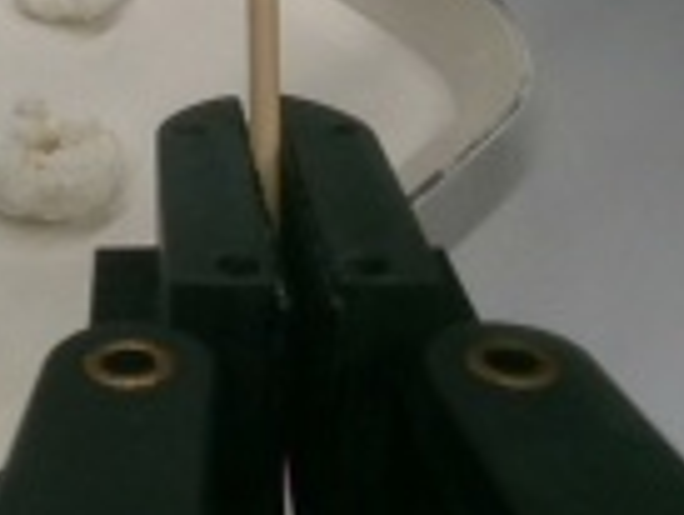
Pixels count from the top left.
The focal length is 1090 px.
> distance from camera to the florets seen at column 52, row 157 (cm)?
17.2 cm, roughly.
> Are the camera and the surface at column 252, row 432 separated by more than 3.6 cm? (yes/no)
yes
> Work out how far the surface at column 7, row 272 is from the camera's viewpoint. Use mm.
Estimated at 169 mm.
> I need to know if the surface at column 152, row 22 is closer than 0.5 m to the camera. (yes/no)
yes
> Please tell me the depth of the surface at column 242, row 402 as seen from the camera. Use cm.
Looks like 7.5 cm.
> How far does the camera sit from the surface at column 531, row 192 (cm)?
Close to 20.9 cm.
